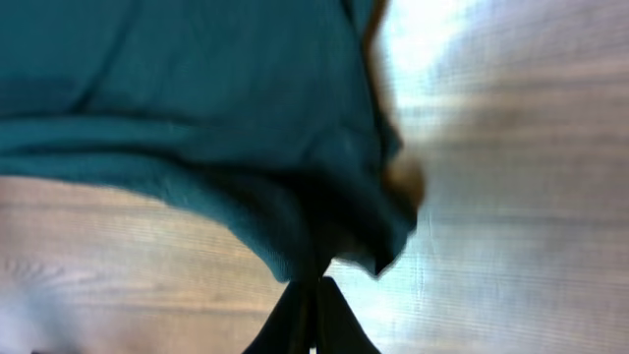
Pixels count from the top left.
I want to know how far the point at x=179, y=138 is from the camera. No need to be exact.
Roughly 24 centimeters.
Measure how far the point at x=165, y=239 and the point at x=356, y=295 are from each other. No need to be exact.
Roughly 18 centimeters.
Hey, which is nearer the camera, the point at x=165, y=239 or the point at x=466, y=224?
The point at x=466, y=224.
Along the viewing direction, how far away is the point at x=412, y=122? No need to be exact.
Roughly 17 centimeters.
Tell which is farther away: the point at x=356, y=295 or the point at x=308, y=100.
The point at x=356, y=295.
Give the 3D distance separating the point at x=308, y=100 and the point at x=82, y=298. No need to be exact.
Roughly 42 centimeters.
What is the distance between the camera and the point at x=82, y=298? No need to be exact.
Roughly 41 centimeters.
